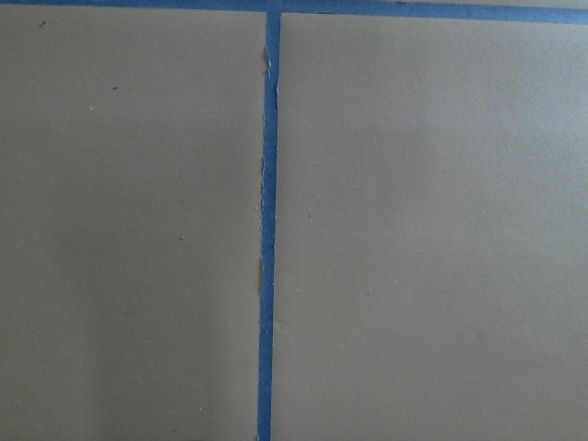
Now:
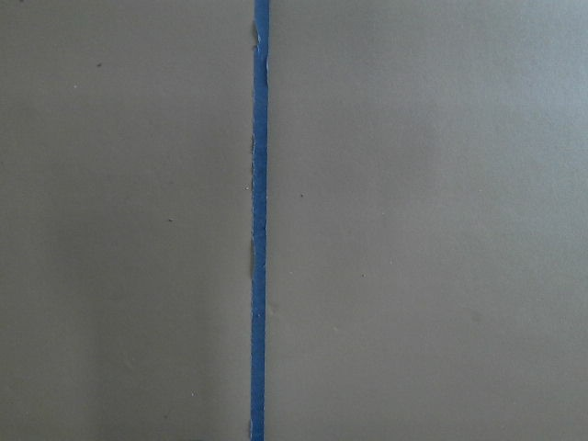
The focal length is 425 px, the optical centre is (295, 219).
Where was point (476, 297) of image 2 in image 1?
[479, 315]
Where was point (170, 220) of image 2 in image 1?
[181, 239]
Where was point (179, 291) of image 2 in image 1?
[189, 308]
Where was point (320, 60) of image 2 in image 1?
[328, 85]
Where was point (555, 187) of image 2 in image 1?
[555, 209]
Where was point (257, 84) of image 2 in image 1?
[267, 108]
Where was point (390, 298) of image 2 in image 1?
[394, 315]
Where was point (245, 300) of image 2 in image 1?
[253, 317]
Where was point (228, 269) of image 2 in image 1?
[237, 286]
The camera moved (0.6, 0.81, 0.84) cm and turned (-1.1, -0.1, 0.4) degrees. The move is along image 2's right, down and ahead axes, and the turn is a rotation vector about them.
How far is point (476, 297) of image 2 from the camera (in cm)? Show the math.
Match in image 1: (479, 315)
Lens distortion: small
With the camera's turn undone = (479, 315) rotated by (1.1, 0.1, -0.4) degrees = (480, 305)
Parallax in y = 305 − 297 = 8 px, too small to triangulate
Depth by eye ≈ 31.0 cm
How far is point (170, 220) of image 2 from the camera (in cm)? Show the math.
Match in image 1: (181, 239)
Lens distortion: small
With the camera's turn undone = (181, 239) rotated by (1.1, 0.1, -0.4) degrees = (182, 232)
Parallax in x = 182 − 170 = 12 px
Pixels from centre = 182 − 295 = -113 px
Depth = (focal length × move right − pixels from centre × move ahead) ÷ parallax = (425 × 0.6 − (-113) × 0.84) ÷ 12 = (255 − (-94.92)) ÷ 12 = 349.92 ÷ 12 = 29.2 cm
